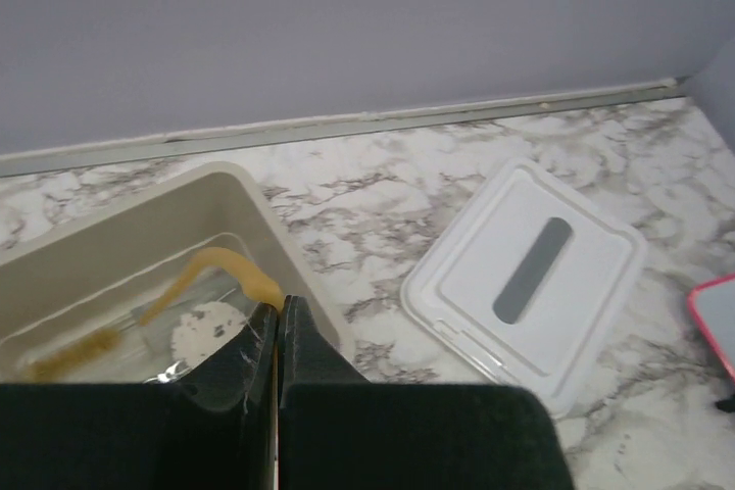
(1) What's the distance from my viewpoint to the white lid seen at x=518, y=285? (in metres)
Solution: Approx. 0.509m
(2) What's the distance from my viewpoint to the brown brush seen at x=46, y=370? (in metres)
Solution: Approx. 0.427m
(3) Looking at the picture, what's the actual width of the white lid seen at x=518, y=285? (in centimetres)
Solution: Approx. 21.0cm
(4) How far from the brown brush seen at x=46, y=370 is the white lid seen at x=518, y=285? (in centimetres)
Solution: Approx. 51.0cm
